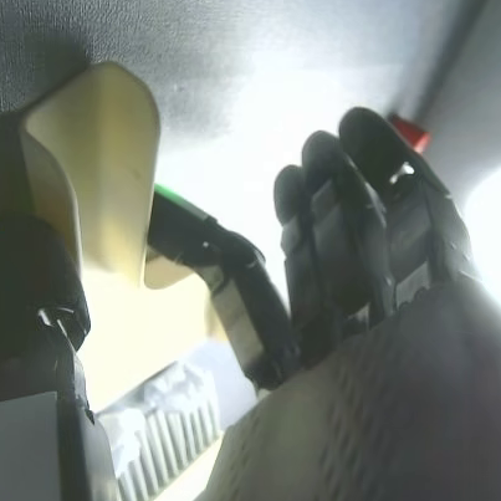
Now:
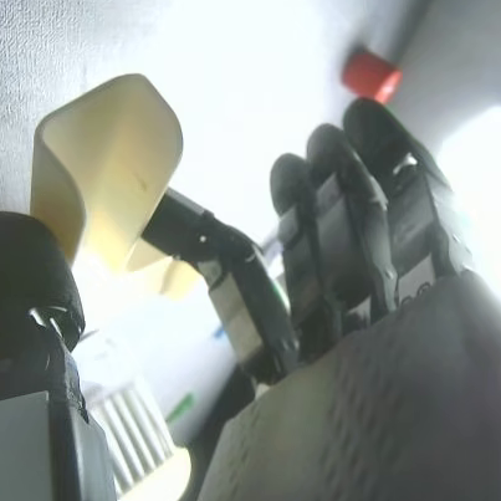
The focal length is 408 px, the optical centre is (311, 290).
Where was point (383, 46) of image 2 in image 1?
[411, 112]
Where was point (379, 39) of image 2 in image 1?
[408, 107]
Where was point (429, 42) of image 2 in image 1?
[451, 105]
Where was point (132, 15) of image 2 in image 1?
[235, 120]
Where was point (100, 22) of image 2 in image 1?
[214, 129]
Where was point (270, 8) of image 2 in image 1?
[328, 99]
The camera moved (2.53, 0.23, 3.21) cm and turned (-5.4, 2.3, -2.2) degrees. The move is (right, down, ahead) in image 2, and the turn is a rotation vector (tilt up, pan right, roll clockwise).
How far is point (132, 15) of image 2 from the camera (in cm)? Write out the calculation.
In image 1: (235, 120)
Lens distortion: small
With the camera's turn undone = (235, 120) rotated by (5.4, -2.3, 2.2) degrees = (222, 68)
Parallax in x = 222 - 132 = 90 px
Pixels from centre = 222 - 311 = -89 px
Depth = (focal length * move right - pixels from centre * move ahead) / parallax = (408 * 2.53 - (-89) * 3.21) / 90 = (1032.24 - (-285.69)) / 90 = 1317.93 / 90 = 14.6 cm
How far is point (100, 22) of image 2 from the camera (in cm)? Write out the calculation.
In image 1: (214, 129)
Lens distortion: small
With the camera's turn undone = (214, 129) rotated by (5.4, -2.3, 2.2) degrees = (199, 77)
Parallax in x = 199 - 100 = 99 px
Pixels from centre = 199 - 311 = -112 px
Depth = (focal length * move right - pixels from centre * move ahead) / parallax = (408 * 2.53 - (-112) * 3.21) / 99 = (1032.24 - (-359.52)) / 99 = 1391.76 / 99 = 14.1 cm
